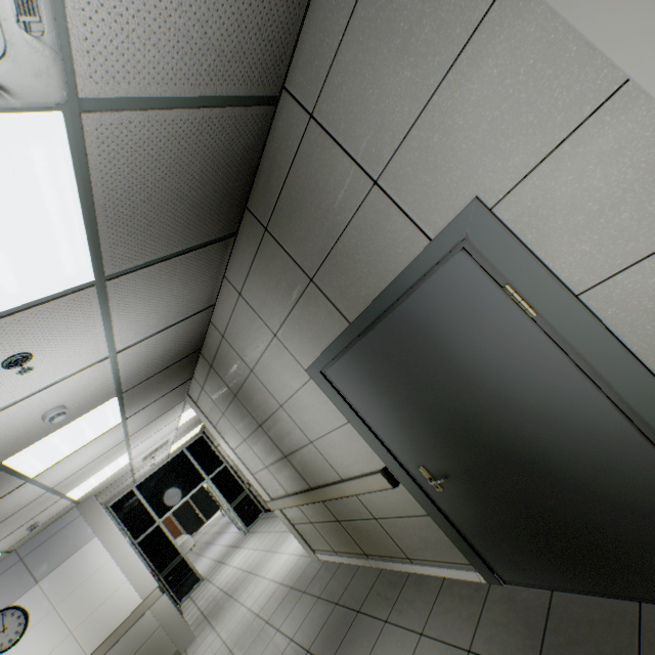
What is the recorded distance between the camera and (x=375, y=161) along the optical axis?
62.1 inches

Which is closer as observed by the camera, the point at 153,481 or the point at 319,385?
the point at 319,385

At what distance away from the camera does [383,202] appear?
5.41 feet

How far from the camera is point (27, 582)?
5520mm

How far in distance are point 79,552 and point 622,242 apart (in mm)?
8559

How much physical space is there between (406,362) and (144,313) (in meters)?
1.95

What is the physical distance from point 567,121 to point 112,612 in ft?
28.5

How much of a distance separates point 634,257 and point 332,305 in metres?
1.51

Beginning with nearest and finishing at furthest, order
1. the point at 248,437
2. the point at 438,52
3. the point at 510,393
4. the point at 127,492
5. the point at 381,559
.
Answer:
the point at 438,52, the point at 510,393, the point at 381,559, the point at 248,437, the point at 127,492

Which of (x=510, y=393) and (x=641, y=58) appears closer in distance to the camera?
(x=641, y=58)

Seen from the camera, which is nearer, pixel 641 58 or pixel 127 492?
pixel 641 58

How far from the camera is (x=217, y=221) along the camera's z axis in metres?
2.20

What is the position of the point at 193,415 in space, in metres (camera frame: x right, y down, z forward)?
(-2.96, 1.94, 7.25)

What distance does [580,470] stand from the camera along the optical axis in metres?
1.63

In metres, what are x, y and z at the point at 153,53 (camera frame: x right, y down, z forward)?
(-0.61, -0.96, 1.15)

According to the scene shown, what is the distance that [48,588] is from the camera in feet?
18.3

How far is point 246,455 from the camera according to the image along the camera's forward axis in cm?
499

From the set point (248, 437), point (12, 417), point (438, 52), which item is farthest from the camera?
point (248, 437)

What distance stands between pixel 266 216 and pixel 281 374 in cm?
149

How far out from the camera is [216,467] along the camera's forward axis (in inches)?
416

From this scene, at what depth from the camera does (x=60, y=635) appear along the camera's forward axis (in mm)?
5402

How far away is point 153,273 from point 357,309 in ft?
4.48

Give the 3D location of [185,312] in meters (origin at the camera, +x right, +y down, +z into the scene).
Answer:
(-1.28, -0.13, 2.95)
